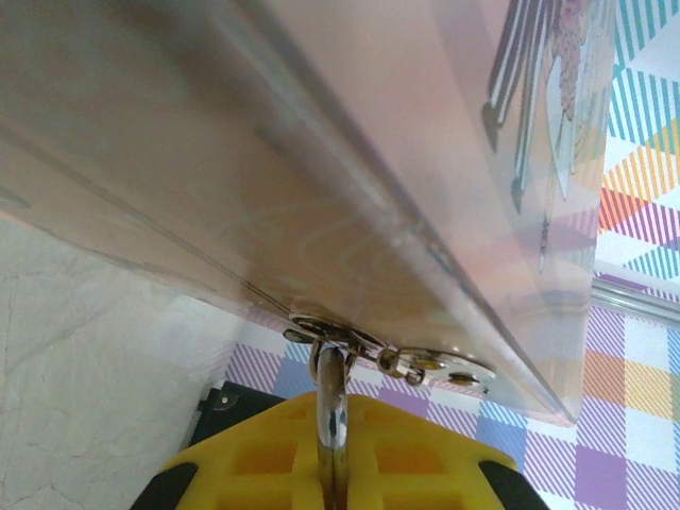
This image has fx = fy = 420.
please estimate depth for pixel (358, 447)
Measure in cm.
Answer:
6.7 cm, roughly.
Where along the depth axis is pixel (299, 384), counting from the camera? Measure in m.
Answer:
That's 0.702 m.
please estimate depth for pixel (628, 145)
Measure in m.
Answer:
Approximately 0.513 m.
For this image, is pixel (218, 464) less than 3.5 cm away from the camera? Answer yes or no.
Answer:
No
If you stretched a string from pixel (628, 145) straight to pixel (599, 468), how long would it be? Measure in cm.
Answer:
Around 53.5 cm, point to point.
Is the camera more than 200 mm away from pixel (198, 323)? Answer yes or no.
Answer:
Yes
